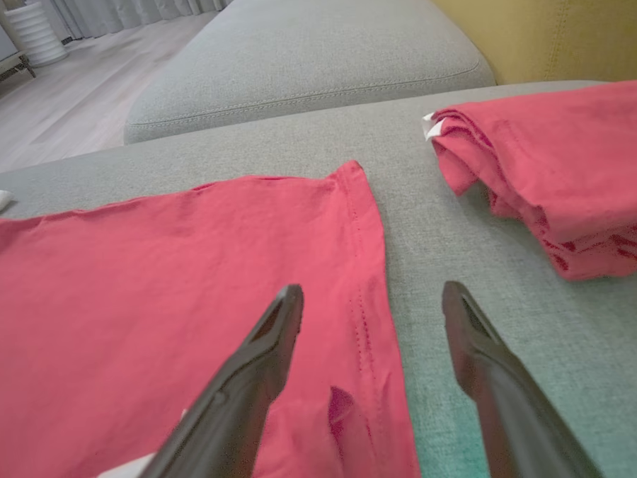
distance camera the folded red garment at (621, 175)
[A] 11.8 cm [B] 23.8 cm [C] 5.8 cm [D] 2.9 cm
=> [A] 11.8 cm
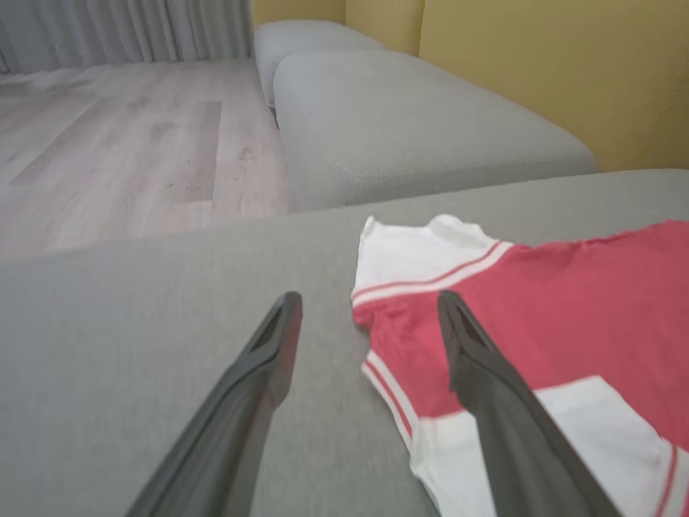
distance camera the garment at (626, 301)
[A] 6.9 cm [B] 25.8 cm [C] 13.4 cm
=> [B] 25.8 cm
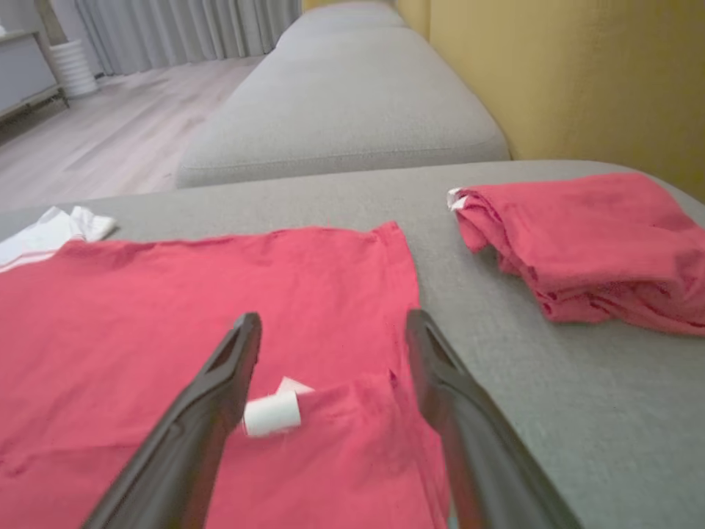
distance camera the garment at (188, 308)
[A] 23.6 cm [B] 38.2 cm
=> [A] 23.6 cm
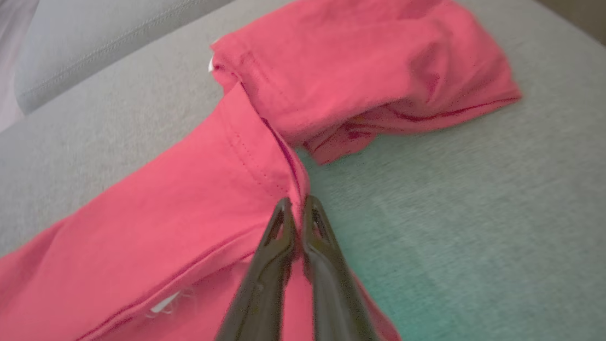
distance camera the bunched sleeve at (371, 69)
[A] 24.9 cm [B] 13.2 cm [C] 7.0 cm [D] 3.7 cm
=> [B] 13.2 cm
